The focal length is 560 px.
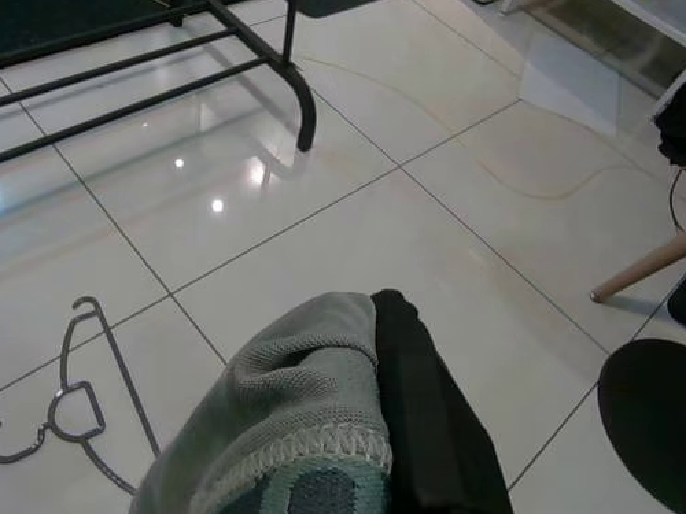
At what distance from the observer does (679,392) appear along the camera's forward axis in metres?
0.994

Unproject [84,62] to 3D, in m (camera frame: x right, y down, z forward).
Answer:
(-0.530, -0.401, 1.101)

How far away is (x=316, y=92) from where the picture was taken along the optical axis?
1.219 metres

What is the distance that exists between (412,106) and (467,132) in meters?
0.139

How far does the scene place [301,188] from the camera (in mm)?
1044

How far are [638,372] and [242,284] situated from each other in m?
0.715

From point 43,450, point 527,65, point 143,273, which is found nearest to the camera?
point 43,450

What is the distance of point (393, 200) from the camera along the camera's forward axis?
1.086m

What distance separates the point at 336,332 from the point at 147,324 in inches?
30.71

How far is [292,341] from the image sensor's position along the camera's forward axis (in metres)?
0.089

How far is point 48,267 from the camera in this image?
2.703 feet

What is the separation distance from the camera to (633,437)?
0.923 m

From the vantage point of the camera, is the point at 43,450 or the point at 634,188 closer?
the point at 43,450

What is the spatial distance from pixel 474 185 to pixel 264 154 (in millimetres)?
444

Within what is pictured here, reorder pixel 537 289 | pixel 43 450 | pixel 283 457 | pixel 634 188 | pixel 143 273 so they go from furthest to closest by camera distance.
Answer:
pixel 634 188 → pixel 537 289 → pixel 143 273 → pixel 43 450 → pixel 283 457

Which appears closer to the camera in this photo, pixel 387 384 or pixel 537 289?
pixel 387 384

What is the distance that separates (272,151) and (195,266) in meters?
0.312

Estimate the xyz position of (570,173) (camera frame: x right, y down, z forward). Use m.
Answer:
(0.520, -0.193, 1.276)

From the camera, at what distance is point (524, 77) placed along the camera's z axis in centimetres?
146.5

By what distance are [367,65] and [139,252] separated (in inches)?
29.48

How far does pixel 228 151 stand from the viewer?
1052 millimetres

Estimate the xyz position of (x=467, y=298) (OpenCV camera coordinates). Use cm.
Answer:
(22.2, 7.2, 99.6)
